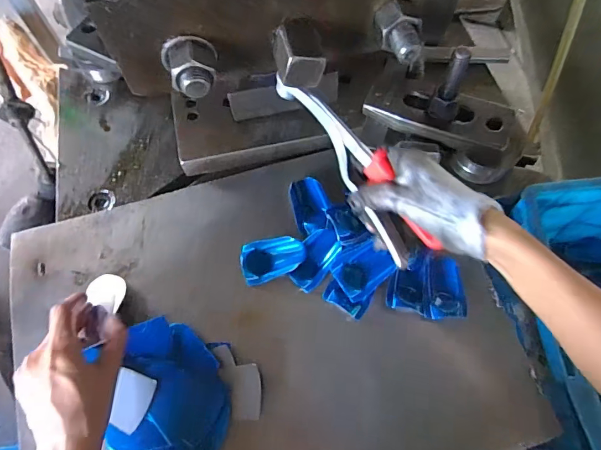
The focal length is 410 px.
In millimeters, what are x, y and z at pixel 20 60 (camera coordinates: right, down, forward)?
(-830, -488, 1256)

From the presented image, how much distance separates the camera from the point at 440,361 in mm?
504

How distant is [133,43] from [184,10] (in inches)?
1.60

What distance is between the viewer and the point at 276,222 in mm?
451

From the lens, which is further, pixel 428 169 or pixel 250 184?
pixel 250 184

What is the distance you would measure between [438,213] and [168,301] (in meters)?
0.28

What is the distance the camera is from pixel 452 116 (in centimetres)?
44.2

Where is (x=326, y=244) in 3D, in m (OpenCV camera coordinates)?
(0.027, 0.020, 0.426)

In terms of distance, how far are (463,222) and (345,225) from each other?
0.15 metres

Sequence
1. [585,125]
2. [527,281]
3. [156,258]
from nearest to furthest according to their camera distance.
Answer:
[527,281] → [156,258] → [585,125]

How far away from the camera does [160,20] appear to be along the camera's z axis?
26.7cm

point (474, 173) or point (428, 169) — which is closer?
point (428, 169)

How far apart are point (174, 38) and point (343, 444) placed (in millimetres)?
363

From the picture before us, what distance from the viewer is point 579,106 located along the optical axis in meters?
1.50

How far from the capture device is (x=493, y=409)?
44.0 centimetres

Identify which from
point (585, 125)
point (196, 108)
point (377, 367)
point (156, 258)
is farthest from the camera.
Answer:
point (585, 125)

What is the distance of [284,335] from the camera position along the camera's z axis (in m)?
0.41

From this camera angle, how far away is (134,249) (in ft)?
1.47

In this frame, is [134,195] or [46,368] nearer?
[46,368]

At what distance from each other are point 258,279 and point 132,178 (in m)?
0.20

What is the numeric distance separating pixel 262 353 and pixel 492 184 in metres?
0.32

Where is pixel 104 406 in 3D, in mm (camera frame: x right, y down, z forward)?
(-152, 141, 325)

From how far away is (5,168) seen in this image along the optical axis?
1602 millimetres
